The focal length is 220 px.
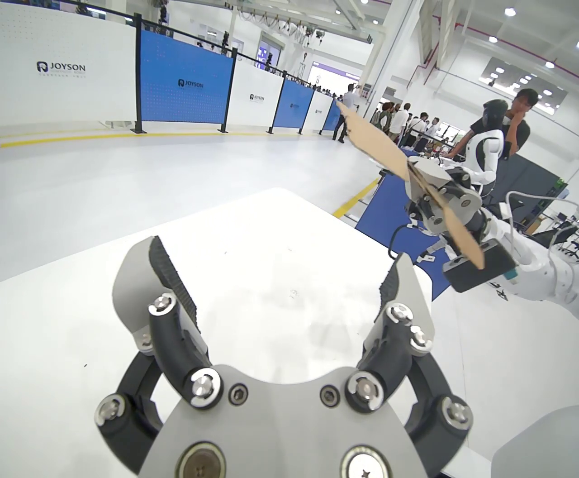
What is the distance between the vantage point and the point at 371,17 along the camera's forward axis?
16.641 feet

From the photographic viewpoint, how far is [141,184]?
1.751m

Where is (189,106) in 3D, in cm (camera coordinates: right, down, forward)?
(-124.9, -188.4, 285.5)

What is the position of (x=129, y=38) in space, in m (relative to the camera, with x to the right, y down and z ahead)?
(-1.487, -2.012, 1.909)

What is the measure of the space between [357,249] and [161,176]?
6.406ft

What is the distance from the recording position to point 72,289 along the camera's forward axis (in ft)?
0.985

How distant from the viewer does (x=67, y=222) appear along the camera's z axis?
1.222 m

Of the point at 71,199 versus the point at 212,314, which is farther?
the point at 71,199

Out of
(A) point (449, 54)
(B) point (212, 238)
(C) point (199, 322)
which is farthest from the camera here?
(A) point (449, 54)

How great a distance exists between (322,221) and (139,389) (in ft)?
2.189

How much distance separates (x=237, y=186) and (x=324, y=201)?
106.2 cm

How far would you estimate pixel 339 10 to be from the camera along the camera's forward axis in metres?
5.104

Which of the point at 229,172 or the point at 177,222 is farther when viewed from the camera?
the point at 229,172

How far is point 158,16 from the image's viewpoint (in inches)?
147.31

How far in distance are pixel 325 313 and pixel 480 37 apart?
7.901 m

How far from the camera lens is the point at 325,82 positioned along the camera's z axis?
5934 millimetres

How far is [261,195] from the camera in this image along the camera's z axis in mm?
708

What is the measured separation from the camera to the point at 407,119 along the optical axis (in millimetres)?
4856

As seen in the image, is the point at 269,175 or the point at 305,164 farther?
the point at 305,164

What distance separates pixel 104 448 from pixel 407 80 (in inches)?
320.64

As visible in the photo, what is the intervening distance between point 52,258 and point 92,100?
1.896 m

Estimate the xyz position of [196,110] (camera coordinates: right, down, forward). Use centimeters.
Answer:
(-119.5, -189.2, 297.4)

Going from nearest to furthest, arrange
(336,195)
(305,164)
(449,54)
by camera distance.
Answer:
(336,195) → (305,164) → (449,54)
